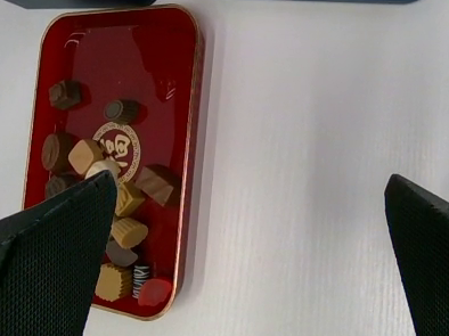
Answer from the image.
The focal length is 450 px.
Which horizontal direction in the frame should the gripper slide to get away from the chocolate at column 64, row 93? right
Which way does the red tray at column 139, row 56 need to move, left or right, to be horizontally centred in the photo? right
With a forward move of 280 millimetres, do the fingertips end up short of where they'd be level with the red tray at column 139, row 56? no
